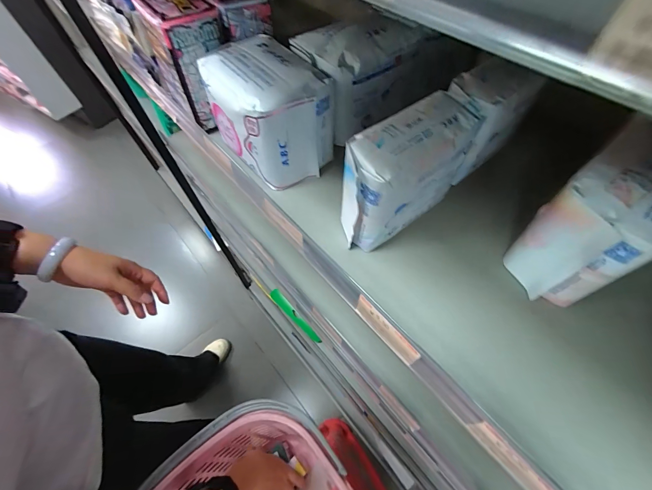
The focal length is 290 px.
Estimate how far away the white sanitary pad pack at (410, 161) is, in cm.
22.1
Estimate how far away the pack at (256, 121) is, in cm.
27.2
